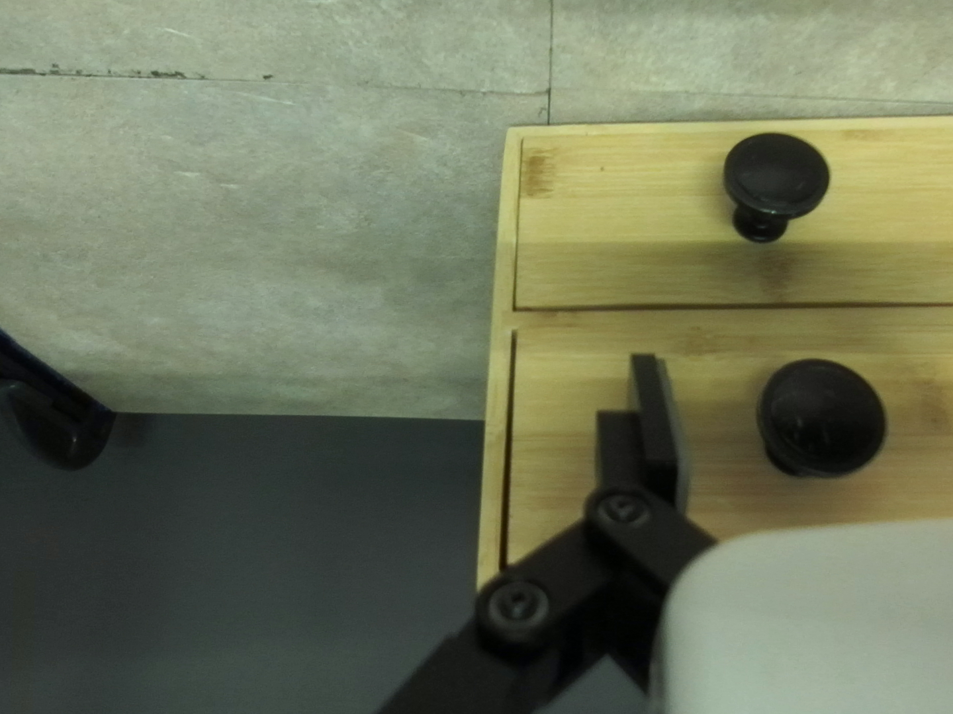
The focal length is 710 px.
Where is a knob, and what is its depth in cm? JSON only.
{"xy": [821, 416], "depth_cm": 17.6}
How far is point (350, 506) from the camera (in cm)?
51.2
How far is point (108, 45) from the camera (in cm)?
23.0
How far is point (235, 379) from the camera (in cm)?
46.1
